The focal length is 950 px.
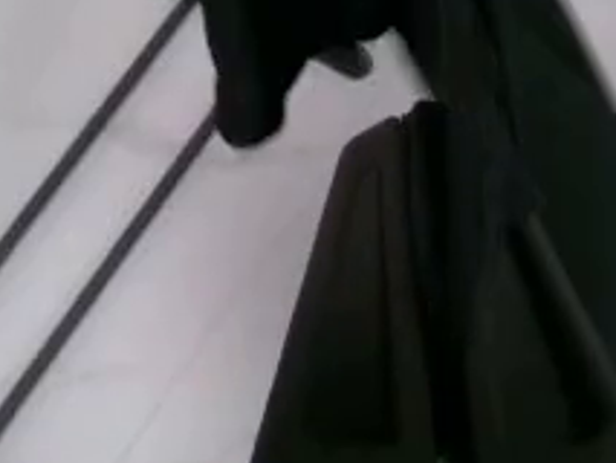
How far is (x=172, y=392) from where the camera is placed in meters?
1.12

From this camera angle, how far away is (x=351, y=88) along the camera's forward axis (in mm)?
1223

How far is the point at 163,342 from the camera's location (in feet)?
3.77

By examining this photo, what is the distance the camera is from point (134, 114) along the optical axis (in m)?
1.28

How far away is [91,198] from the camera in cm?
124.5

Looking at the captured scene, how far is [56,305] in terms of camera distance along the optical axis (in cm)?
119.7

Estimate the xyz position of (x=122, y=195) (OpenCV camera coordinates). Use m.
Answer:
(-0.241, -0.049, 1.237)

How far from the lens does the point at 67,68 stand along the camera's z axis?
1331 millimetres

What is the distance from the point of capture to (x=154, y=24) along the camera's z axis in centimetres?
132.6

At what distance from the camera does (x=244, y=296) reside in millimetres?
1150
